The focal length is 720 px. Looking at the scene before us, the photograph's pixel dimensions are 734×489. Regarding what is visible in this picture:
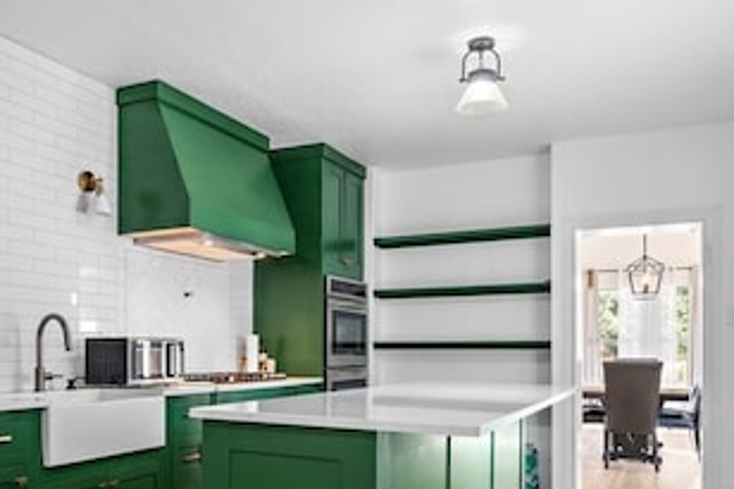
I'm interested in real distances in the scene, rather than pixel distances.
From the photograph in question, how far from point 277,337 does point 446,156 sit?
1.95 metres

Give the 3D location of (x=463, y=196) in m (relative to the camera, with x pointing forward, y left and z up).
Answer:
(6.09, -0.76, 0.36)

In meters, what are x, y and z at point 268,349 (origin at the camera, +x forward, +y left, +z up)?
(5.33, 0.75, -0.79)

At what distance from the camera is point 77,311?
3.74 metres

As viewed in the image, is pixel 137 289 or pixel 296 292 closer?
pixel 137 289

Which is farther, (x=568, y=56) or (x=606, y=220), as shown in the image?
(x=606, y=220)

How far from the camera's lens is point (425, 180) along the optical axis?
20.5 ft

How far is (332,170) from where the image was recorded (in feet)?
18.1

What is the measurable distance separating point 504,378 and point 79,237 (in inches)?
135

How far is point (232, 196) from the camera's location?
4502 mm

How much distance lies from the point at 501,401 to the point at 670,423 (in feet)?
17.4

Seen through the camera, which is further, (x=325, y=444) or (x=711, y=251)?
(x=711, y=251)

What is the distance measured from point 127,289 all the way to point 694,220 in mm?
3743

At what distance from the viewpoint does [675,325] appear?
9.75 m

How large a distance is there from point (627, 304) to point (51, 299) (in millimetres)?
8168

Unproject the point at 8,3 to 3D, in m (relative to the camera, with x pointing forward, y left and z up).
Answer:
(3.14, 1.54, 1.02)

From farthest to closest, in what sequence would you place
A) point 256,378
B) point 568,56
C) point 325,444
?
point 256,378 > point 568,56 > point 325,444

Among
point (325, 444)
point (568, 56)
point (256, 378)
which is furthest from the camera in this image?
point (256, 378)

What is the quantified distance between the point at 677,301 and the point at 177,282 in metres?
7.41

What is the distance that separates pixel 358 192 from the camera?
19.6 feet

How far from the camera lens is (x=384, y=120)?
16.1ft

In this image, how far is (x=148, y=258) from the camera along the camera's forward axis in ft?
14.3

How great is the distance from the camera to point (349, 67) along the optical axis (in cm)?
396
